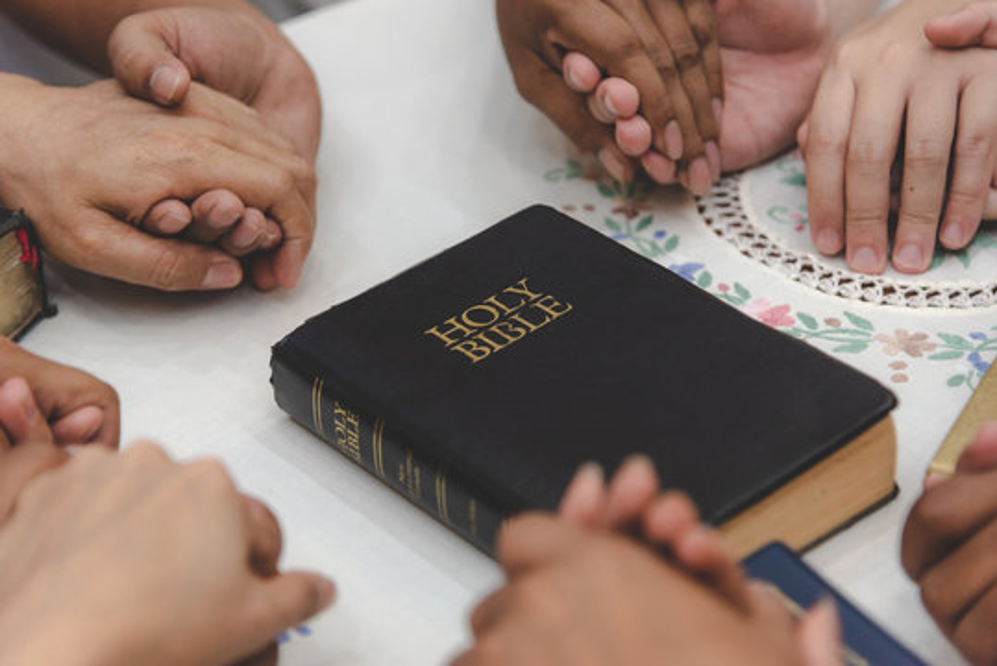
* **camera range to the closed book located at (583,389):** 0.548 m.
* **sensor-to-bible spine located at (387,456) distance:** 0.557 m.
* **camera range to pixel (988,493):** 0.486 m.
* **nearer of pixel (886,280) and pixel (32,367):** Pixel (32,367).
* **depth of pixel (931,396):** 0.588 m.
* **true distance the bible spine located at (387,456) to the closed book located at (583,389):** 0.064 m.
